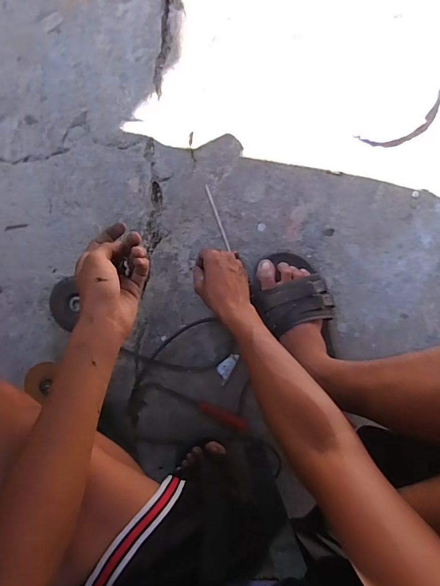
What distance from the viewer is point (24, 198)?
0.667 meters

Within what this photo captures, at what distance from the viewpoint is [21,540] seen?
30.3 centimetres

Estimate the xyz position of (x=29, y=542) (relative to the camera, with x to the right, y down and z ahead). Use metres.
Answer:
(-0.161, 0.211, 0.307)

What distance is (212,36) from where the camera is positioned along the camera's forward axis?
65.5 centimetres

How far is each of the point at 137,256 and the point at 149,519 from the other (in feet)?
0.949

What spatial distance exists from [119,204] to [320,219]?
1.123 ft

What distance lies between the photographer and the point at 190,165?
0.673 m

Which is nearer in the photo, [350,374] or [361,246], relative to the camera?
[350,374]

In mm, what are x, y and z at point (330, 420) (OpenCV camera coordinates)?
(113, 133, 406)

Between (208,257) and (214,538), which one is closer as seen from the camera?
(214,538)

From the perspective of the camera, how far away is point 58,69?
0.653 metres

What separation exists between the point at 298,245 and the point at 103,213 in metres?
0.339

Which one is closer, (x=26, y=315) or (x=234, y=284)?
(x=234, y=284)

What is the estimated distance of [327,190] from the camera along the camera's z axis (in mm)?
686

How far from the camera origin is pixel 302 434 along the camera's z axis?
0.410 metres

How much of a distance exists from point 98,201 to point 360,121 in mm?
457

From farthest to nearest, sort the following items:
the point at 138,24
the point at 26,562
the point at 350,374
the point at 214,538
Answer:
the point at 138,24 → the point at 350,374 → the point at 214,538 → the point at 26,562

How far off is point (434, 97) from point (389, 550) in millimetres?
675

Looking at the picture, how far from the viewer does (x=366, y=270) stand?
704 mm

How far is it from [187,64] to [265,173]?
0.685ft

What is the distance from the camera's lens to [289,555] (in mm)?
408

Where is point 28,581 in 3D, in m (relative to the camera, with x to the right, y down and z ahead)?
(-0.159, 0.240, 0.300)

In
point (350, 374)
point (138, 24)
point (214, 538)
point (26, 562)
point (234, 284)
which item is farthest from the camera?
point (138, 24)
